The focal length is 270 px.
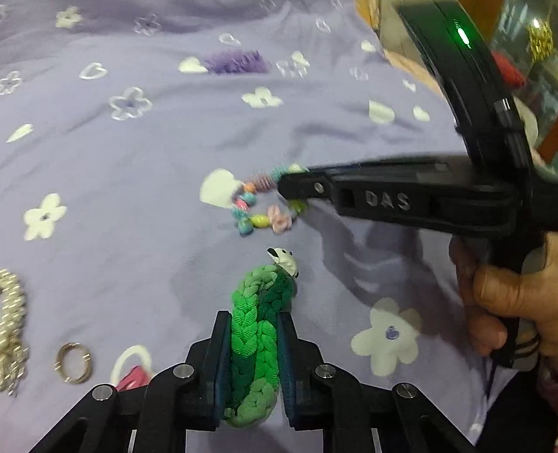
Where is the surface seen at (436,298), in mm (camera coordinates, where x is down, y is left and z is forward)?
(46, -108, 157)

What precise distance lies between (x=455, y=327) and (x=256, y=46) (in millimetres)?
506

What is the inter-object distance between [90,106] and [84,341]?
0.806 ft

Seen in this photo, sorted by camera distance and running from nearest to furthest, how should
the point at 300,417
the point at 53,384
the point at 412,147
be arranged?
the point at 300,417, the point at 53,384, the point at 412,147

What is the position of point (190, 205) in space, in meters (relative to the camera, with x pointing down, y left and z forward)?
(-0.015, 0.061, 0.179)

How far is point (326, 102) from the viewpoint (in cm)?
29.7

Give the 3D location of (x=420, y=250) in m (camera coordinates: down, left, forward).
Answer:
(0.016, -0.107, 0.182)

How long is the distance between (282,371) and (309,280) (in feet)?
0.241

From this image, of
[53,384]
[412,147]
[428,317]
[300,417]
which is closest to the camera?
[300,417]

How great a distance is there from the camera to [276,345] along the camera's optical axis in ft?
0.346

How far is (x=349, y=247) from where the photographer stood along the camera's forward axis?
0.175 meters

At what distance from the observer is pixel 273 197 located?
19.5 centimetres

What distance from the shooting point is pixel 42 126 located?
197 millimetres

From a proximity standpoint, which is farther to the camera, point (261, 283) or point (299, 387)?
point (261, 283)

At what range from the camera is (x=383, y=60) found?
0.567 metres

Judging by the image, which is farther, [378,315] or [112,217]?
[112,217]

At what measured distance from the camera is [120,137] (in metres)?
0.207

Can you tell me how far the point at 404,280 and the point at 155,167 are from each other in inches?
7.81

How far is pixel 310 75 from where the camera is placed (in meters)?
0.358

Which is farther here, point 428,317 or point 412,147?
point 412,147

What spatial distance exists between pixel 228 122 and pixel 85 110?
163mm

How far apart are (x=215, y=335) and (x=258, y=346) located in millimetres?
21

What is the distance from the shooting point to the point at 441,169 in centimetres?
9.9
